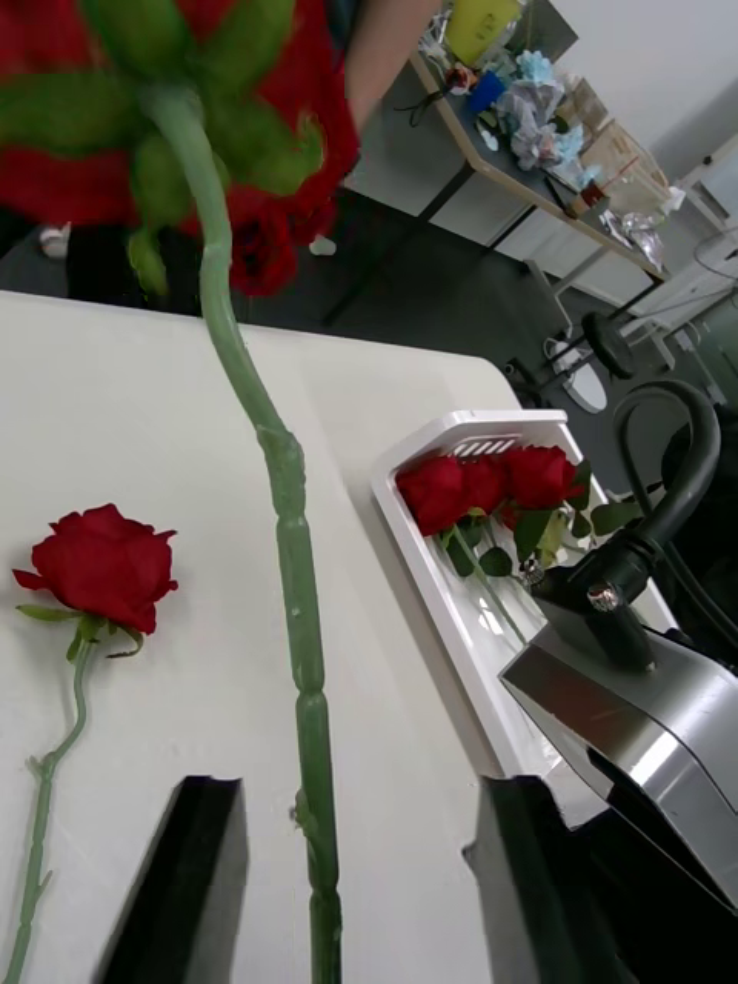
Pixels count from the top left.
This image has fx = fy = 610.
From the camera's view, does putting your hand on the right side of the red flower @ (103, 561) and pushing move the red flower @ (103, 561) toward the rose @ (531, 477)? no
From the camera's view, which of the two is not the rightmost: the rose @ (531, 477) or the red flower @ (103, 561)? the red flower
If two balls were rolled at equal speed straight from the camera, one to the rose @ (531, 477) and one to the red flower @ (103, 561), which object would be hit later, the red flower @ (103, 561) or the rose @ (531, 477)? the rose
